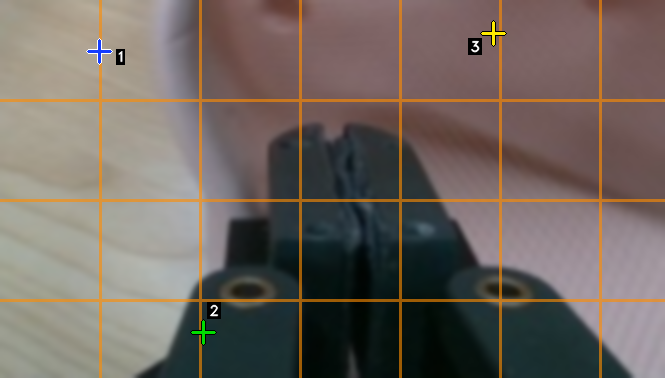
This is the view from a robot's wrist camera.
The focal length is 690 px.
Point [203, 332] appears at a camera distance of 6.6 cm.
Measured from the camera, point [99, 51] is 16.6 cm away.
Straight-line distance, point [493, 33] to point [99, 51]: 9.4 cm.
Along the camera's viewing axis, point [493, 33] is 14.7 cm out.
